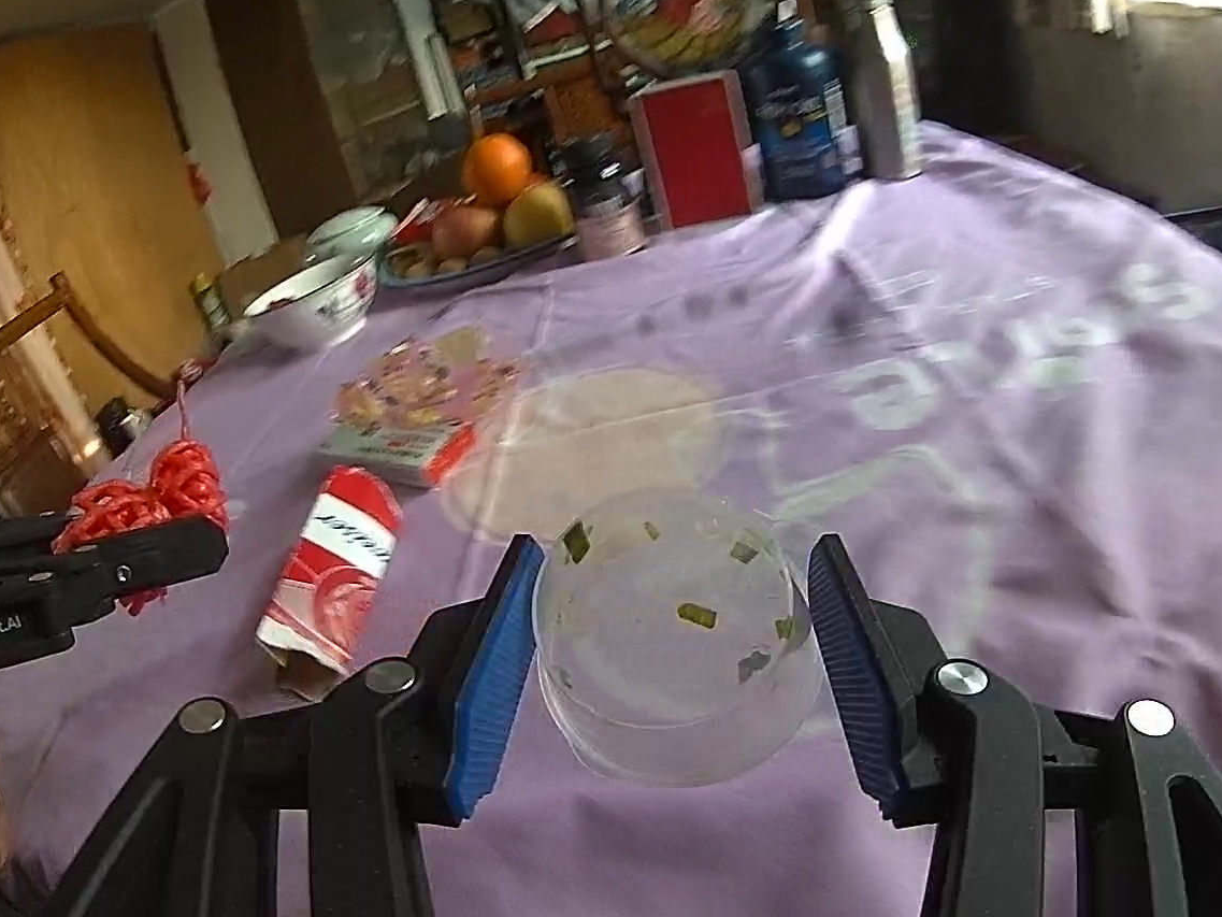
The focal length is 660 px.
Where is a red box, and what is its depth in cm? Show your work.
Pixel: (692, 147)
Opposite edges: (643, 162), (750, 138)
Size in the image = √((750 − 643)² + (162 − 138)²) = 110 px
Actual size ≈ 10.6 cm
Depth = focal length × actual size / size in the image = 660 × 10.6 / 110 = 63.6 cm
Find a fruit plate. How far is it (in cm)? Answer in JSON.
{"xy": [483, 255], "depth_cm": 64.8}
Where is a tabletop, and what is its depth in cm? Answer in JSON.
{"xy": [1106, 513], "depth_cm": 20.9}
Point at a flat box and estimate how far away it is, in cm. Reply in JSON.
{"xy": [397, 443], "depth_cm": 35.5}
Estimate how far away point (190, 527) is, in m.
0.16
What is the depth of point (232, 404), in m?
0.53
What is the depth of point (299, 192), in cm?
224.3
